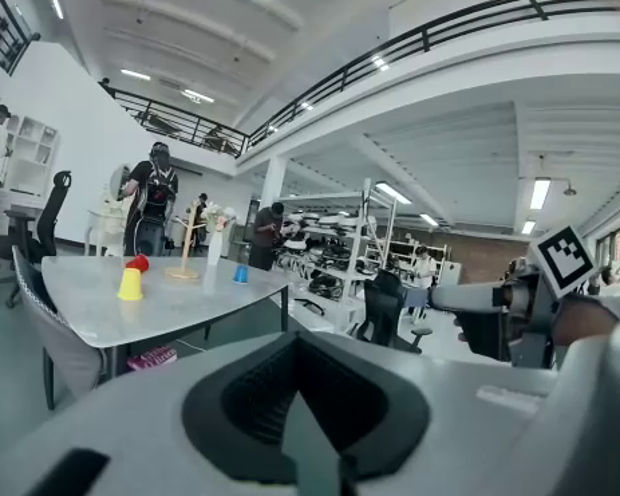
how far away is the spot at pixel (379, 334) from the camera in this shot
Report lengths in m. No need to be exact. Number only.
1.8
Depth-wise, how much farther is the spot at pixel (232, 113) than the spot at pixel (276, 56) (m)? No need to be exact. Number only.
2.9
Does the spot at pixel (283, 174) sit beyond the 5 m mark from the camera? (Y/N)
N
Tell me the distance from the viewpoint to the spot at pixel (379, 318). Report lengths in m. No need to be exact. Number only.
1.8
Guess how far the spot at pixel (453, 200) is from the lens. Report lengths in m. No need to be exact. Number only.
4.2
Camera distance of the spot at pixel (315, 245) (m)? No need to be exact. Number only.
2.6
